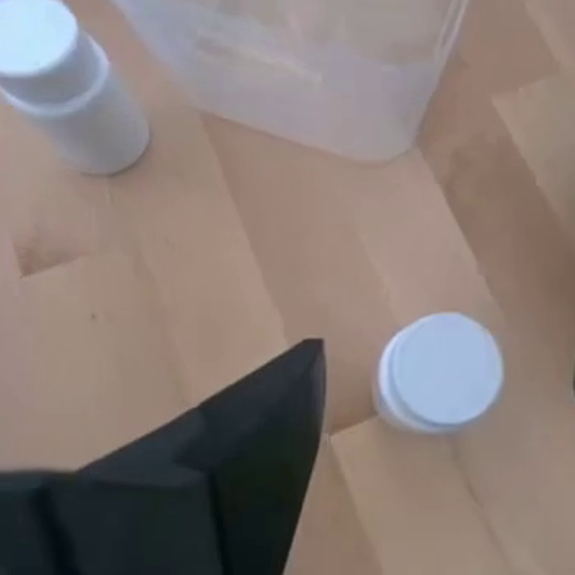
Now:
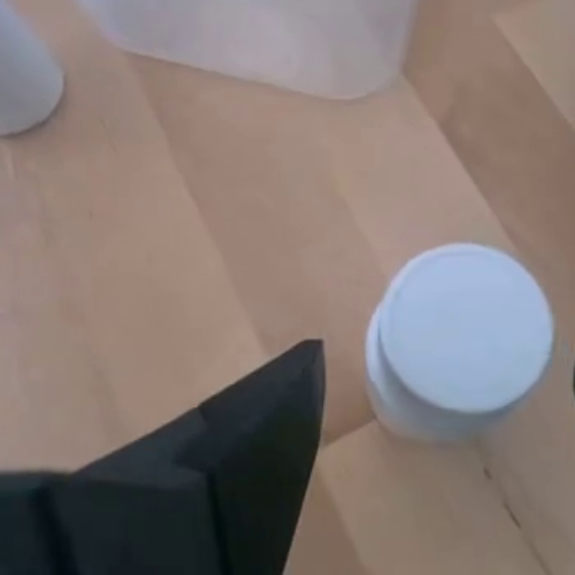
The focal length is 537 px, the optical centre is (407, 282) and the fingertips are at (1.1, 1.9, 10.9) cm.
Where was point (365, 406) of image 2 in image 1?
[369, 405]
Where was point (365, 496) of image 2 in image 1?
[366, 472]
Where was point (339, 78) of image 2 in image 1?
[365, 146]
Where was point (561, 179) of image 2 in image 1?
[533, 240]
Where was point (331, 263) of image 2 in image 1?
[350, 295]
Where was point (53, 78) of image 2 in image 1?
[143, 130]
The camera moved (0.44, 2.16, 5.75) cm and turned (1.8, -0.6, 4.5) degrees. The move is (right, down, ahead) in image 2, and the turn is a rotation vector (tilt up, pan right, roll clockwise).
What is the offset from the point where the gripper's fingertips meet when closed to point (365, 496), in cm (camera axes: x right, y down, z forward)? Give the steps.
Same point in image 1: (366, 472)
Lens distortion: small
Without the rotation = (366, 472) rotated by (-1.8, 0.6, -4.5) degrees = (387, 494)
Parallax in x = 387 - 365 = 22 px
Pixels from centre = 387 - 407 = -20 px
Depth = (focal length · move right - pixels from centre · move ahead) / parallax = (537 · 0.44 - (-20) · 5.75) / 22 = (236.28 - (-115)) / 22 = 351.28 / 22 = 16.0 cm
Right of the camera = (x - centre x) · depth / focal length = (365 - 407) · 16.0 / 537 = -1.3 cm
Down from the camera = (y - centre y) · depth / focal length = (496 - 282) · 16.0 / 537 = 6.4 cm
From the fingertips = (right, down, depth) - fingertips = (-1.3, 6.4, 16.0) - (1.1, 1.9, 10.9) = (-2.4, 4.5, 5.1) cm
Between the fingers? no
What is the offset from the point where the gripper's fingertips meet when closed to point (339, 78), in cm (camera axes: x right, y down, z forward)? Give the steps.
Same point in image 1: (365, 146)
Lens distortion: small
Without the rotation = (365, 146) rotated by (-1.8, 0.6, -4.5) degrees = (361, 167)
Parallax in y = 167 - 78 = 89 px
Pixels from centre = 167 - 282 = -115 px
Depth = (focal length · move down - pixels from centre · move ahead) / parallax = (537 · 2.16 - (-115) · 5.75) / 89 = (1159.92 - (-661.25)) / 89 = 1821.17 / 89 = 20.5 cm
Right of the camera = (x - centre x) · depth / focal length = (339 - 407) · 20.5 / 537 = -2.6 cm
Down from the camera = (y - centre y) · depth / focal length = (78 - 282) · 20.5 / 537 = -7.8 cm
From the fingertips = (right, down, depth) - fingertips = (-2.6, -7.8, 20.5) - (1.1, 1.9, 10.9) = (-3.7, -9.7, 9.6) cm
Between the fingers? no
